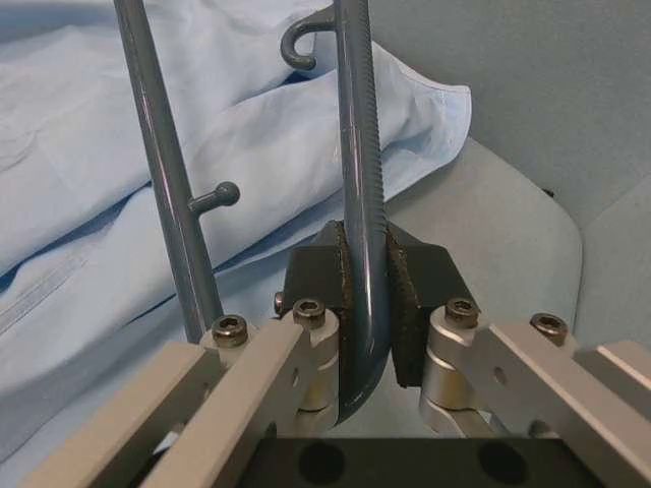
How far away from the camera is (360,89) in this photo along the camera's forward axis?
0.18m

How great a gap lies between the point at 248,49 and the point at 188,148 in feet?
0.31

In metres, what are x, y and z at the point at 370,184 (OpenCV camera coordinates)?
(0.021, -0.027, 0.171)

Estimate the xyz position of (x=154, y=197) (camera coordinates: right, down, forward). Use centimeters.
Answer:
(-8.1, -2.4, 19.3)

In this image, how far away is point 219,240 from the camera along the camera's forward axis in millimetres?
187

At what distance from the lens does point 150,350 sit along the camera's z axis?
0.613 feet

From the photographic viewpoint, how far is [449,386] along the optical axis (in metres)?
0.12

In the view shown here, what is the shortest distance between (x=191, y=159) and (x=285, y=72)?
92 mm

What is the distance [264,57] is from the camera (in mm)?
250

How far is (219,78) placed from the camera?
0.24m

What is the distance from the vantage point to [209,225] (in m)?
0.19

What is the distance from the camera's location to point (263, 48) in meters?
0.26
